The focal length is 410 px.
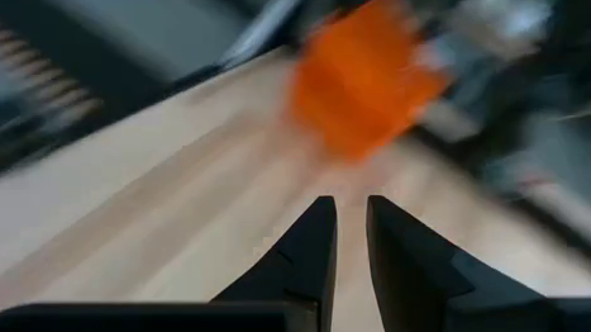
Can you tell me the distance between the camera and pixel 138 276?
0.321 metres

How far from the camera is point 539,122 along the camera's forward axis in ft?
1.836

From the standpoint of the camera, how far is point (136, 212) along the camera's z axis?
14.09 inches

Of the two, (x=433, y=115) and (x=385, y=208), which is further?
(x=433, y=115)

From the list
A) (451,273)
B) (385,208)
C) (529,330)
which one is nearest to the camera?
(529,330)

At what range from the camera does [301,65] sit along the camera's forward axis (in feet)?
1.711

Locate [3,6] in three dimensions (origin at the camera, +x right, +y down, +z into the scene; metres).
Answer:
(-0.326, -0.178, 0.471)

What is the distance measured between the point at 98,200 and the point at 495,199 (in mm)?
525

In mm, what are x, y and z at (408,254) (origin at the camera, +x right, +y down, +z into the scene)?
(20, 16, 73)

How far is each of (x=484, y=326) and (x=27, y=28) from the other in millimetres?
551

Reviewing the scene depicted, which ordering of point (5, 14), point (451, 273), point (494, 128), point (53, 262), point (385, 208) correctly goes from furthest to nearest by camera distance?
point (494, 128), point (5, 14), point (53, 262), point (385, 208), point (451, 273)

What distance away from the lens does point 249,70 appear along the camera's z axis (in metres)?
0.578

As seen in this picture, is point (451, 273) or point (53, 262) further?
point (53, 262)

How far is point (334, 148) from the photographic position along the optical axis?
531 mm

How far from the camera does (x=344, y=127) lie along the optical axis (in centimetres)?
51.1

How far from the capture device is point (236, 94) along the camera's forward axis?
0.529m

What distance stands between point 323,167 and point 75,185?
259mm

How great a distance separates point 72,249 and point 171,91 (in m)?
0.222

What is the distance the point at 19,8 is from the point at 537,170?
0.756 meters

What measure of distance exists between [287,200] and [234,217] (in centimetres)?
6.6

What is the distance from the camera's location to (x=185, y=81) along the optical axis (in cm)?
50.5

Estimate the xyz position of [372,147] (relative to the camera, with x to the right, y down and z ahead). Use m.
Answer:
(0.096, -0.023, 0.502)

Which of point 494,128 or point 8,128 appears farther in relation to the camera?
point 494,128
